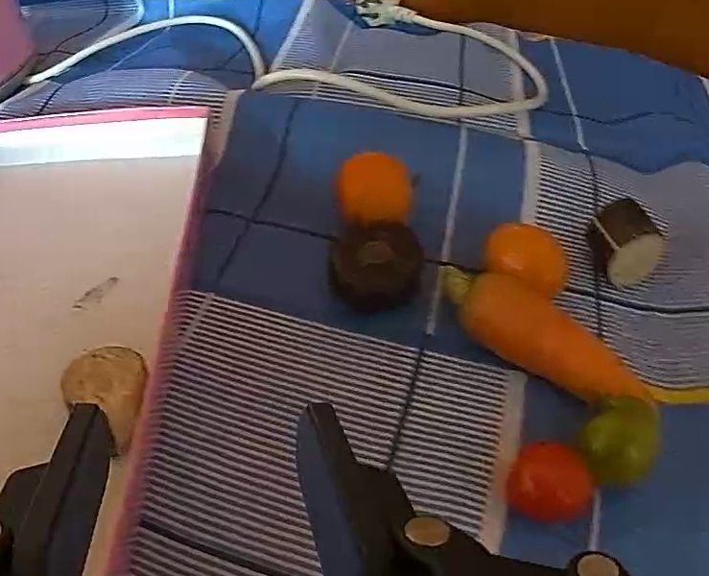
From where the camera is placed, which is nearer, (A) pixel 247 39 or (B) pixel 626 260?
(B) pixel 626 260

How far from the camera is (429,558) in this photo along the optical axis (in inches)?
3.03

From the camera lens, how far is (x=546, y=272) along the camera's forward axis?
238 mm

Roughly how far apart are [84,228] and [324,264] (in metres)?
0.119

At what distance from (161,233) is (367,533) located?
0.707 ft

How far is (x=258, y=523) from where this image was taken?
0.180m

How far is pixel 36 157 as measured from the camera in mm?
301

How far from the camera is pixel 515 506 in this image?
18.5cm

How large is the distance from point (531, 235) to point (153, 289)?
0.164m

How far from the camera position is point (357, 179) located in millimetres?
261

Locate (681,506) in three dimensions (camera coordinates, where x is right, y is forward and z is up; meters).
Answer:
(0.129, 0.188, -0.080)

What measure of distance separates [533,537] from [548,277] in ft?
0.341

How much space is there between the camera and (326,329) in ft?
0.790

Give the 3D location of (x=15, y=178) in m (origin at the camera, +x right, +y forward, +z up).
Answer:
(-0.192, 0.294, 0.064)

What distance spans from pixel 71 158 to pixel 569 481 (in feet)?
0.975

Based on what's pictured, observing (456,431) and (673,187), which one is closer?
(456,431)

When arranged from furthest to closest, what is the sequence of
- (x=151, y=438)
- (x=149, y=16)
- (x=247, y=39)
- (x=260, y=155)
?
(x=149, y=16)
(x=247, y=39)
(x=260, y=155)
(x=151, y=438)

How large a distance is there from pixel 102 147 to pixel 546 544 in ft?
0.953

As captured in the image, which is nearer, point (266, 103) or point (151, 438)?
point (151, 438)

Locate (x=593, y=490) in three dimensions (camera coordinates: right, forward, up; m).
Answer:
(0.083, 0.180, -0.066)

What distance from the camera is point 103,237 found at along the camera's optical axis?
0.264 m

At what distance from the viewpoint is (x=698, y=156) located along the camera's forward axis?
0.315 meters

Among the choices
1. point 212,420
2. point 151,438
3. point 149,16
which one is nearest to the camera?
point 151,438
